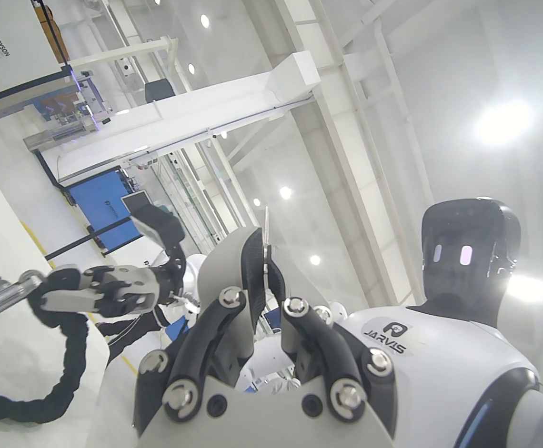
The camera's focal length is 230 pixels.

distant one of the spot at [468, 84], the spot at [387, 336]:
spot at [468, 84]
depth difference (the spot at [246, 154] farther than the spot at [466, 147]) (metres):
2.2
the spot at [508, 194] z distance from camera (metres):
3.4
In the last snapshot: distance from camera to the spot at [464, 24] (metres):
3.0
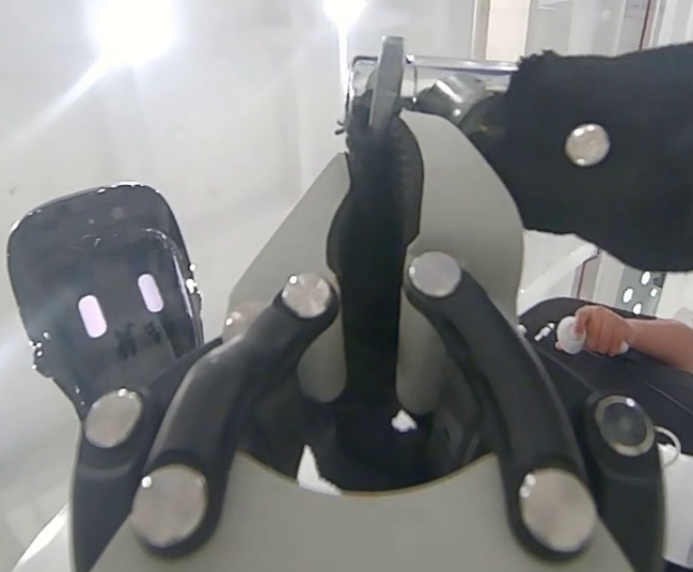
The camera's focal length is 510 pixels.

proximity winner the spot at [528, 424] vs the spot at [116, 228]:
spot at [528, 424]
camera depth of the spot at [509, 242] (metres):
0.1
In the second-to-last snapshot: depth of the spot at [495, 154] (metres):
3.3
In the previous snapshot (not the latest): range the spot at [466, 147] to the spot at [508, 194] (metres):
1.0
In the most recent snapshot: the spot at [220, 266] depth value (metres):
5.0
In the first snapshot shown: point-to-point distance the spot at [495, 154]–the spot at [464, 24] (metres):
1.9
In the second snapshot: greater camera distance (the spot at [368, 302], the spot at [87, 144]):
spot at [87, 144]
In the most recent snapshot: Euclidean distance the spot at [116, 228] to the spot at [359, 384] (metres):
0.4
